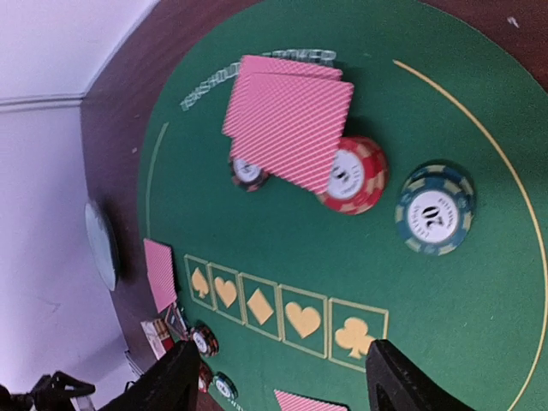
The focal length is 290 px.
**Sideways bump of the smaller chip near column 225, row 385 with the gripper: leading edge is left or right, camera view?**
Left.

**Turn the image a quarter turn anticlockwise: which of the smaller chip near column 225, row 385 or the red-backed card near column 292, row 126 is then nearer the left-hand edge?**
The red-backed card.

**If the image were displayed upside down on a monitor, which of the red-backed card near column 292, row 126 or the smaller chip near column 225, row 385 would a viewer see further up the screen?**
The smaller chip.

